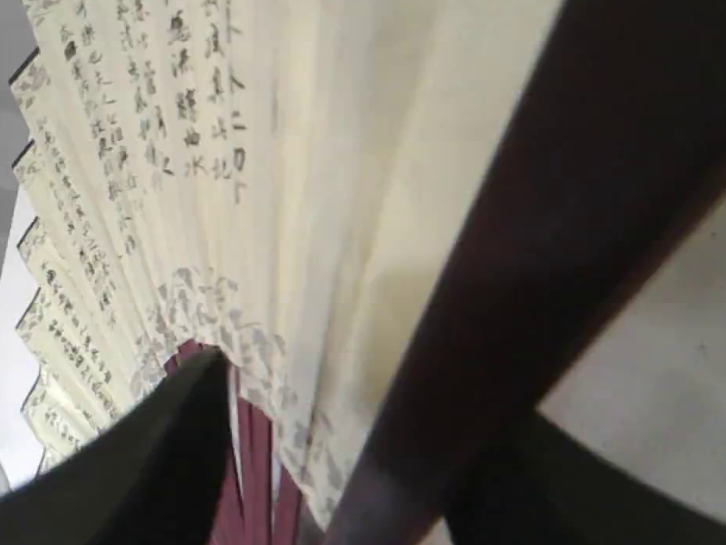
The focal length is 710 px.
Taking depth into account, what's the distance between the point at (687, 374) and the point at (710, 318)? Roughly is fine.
12 mm
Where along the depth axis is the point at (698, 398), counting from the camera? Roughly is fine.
132 mm
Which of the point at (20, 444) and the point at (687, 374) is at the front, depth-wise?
the point at (687, 374)
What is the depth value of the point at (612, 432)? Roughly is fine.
145 mm
